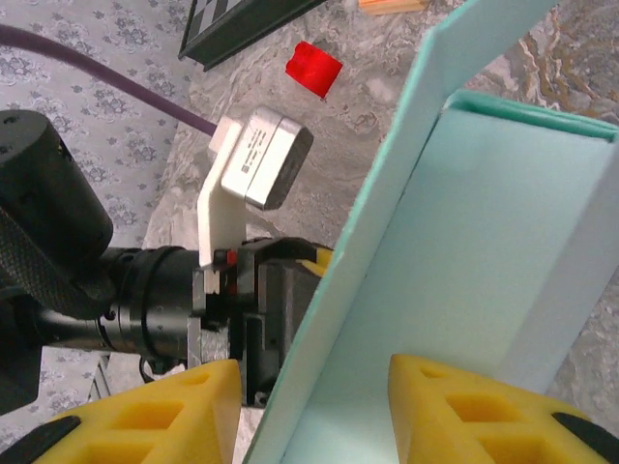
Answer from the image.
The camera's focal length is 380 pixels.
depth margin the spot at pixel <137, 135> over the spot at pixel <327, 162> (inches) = 12.1
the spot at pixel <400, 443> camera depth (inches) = 3.3
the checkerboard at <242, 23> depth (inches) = 17.0
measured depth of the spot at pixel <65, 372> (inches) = 24.9
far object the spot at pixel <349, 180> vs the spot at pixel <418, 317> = spot at pixel <349, 180>
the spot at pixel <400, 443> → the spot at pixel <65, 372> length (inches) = 28.5
